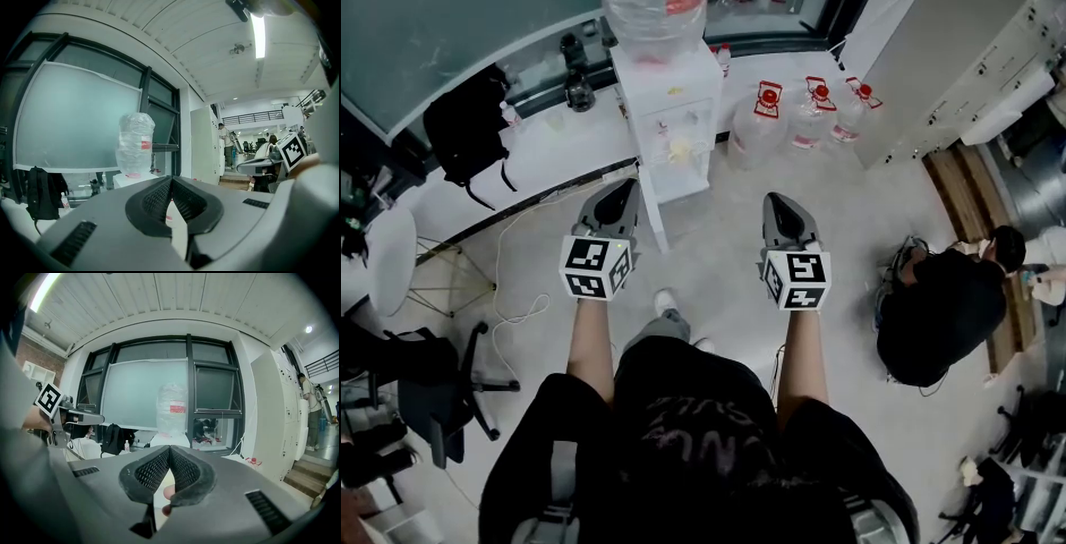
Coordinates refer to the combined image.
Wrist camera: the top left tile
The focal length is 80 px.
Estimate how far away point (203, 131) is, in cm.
144.6
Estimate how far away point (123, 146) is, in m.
0.476
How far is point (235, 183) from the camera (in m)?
1.550
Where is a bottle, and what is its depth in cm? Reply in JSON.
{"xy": [136, 143], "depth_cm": 49.9}
